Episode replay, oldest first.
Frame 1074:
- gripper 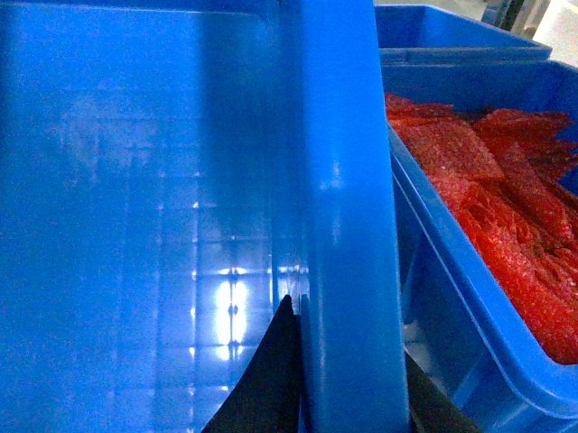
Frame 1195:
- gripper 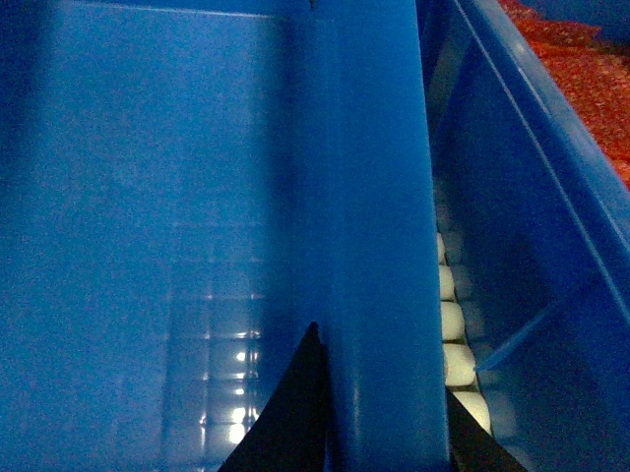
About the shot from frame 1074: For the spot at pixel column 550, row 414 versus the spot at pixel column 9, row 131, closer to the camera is the spot at pixel column 550, row 414.
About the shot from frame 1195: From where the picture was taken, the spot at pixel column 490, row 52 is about 0.22 meters away.
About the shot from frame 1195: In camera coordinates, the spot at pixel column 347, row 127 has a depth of 0.07 meters.
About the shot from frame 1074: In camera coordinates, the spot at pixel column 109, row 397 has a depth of 0.20 meters.
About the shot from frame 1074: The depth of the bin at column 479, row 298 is 0.19 meters.
